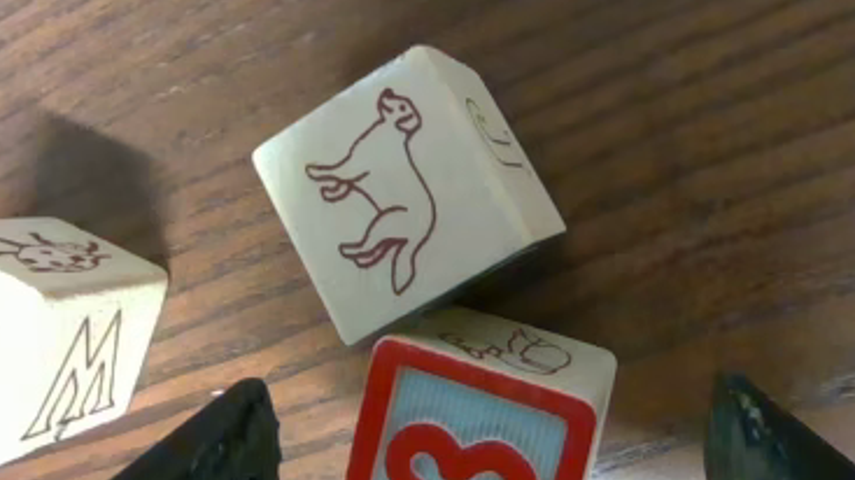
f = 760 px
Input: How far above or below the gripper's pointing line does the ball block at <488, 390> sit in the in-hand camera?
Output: 0.7 cm up
